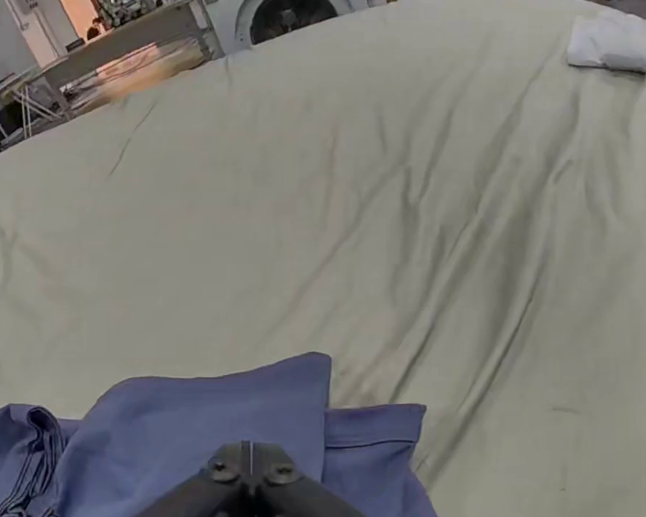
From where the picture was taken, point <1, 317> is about 0.369 m away.
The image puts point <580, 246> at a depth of 0.272 m.
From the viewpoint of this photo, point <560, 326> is 0.235 m away.
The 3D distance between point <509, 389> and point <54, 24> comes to 7.262 m.
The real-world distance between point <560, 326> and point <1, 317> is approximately 0.530 m.
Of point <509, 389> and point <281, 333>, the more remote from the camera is point <281, 333>.
